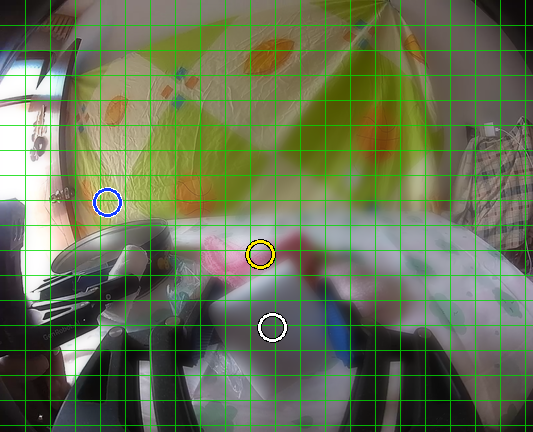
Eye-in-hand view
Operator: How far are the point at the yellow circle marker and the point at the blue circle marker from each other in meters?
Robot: 0.783 metres
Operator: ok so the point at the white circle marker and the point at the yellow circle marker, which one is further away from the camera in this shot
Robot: the point at the yellow circle marker
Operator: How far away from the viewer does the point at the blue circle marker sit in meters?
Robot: 0.633 metres
